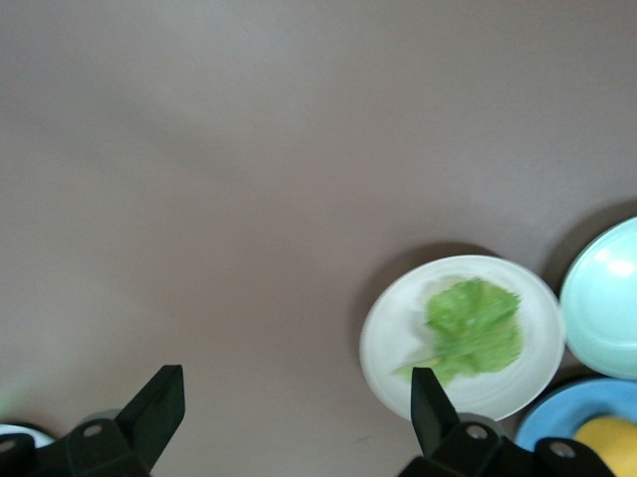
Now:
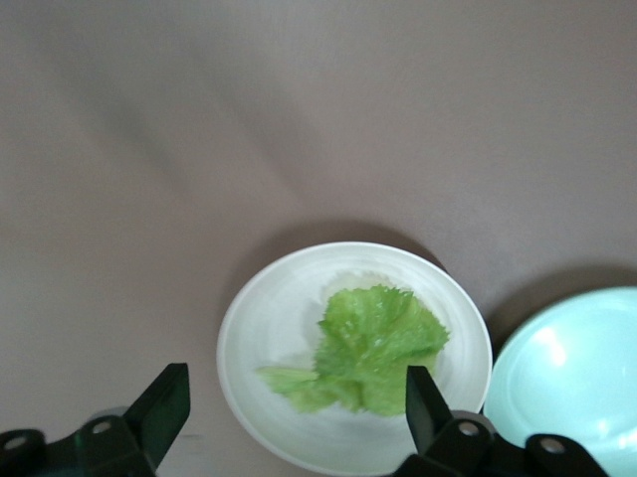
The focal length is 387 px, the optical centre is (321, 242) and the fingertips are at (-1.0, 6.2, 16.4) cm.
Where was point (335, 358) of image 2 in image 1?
[446, 343]
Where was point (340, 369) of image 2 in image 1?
[452, 350]
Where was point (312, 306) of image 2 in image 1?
[415, 314]
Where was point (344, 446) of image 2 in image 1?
[477, 404]
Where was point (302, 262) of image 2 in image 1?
[398, 289]
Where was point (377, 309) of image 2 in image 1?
[461, 300]
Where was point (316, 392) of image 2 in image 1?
[441, 372]
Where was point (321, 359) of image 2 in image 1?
[437, 348]
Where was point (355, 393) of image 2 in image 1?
[469, 362]
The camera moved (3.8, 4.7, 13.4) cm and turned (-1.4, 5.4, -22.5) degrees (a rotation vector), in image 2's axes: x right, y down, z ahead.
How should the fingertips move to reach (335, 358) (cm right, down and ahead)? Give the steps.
Same point in image 1: (446, 343)
Lens distortion: small
Corrected for the turn = (446, 343) rotated by (1.4, -5.4, 22.5) degrees = (362, 363)
Shift in x = 362 − 335 = 27 px
Pixels from centre = 362 − 321 = 41 px
Depth = (focal length × move right − pixels from centre × move ahead) ÷ shift = (387 × 3.8 − 41 × 13.4) ÷ 27 = (1470.6 − 549.4) ÷ 27 = 921.2 ÷ 27 = 34.1 cm
Right of the camera = (x − centre x) × depth ÷ focal length = (335 − 321) × 34.1 ÷ 387 = 1.2 cm
Down from the camera = (y − centre y) × depth ÷ focal length = (358 − 242) × 34.1 ÷ 387 = 10.2 cm
Offset = (right, down, depth) − fingertips = (1.2, 10.2, 34.1) − (-1.0, 6.2, 16.4) = (2.2, 4.0, 17.7) cm
If I closed now, would that point be between the fingertips? no
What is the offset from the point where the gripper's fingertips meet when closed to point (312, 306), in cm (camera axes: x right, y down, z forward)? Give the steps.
Same point in image 1: (415, 314)
Lens distortion: small
Corrected for the turn = (415, 314) rotated by (1.4, -5.4, 22.5) degrees = (346, 326)
Shift in x = 346 − 312 = 34 px
Pixels from centre = 346 − 321 = 25 px
Depth = (focal length × move right − pixels from centre × move ahead) ÷ shift = (387 × 3.8 − 25 × 13.4) ÷ 34 = (1470.6 − 335) ÷ 34 = 1135.6 ÷ 34 = 33.4 cm
Right of the camera = (x − centre x) × depth ÷ focal length = (312 − 321) × 33.4 ÷ 387 = -0.8 cm
Down from the camera = (y − centre y) × depth ÷ focal length = (306 − 242) × 33.4 ÷ 387 = 5.5 cm
Offset = (right, down, depth) − fingertips = (-0.8, 5.5, 33.4) − (-1.0, 6.2, 16.4) = (0.2, -0.7, 17.0) cm
If I closed now, would that point be between the fingertips? no
